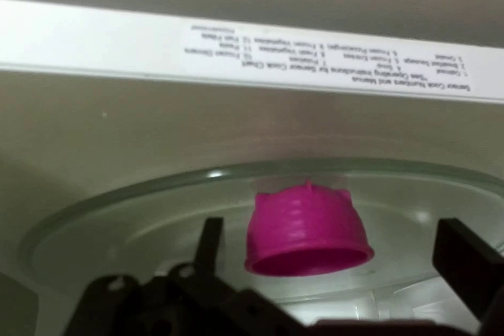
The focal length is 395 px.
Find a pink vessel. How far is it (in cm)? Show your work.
Location: (307, 230)
Opposite edges: (246, 243), (360, 217)
Size in pixels = sqrt((360 - 246)**2 + (243 - 217)**2) = 117 px
True size ~ 5.3 cm
Distance = focal length * true size / size in pixels = 395 * 5.3 / 117 = 17.9 cm
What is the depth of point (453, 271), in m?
0.147
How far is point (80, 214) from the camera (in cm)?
19.8
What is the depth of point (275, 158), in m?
0.199
